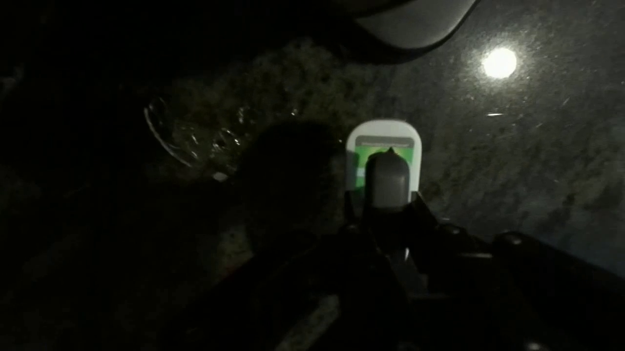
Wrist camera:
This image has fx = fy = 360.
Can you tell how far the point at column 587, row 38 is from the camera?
26.2cm

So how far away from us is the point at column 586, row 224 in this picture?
29.6cm

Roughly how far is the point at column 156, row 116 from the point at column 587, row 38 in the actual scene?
32.2cm

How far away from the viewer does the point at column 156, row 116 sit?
26.7cm

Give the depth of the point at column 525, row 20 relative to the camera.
25.8cm

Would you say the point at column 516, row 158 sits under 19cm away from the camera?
No

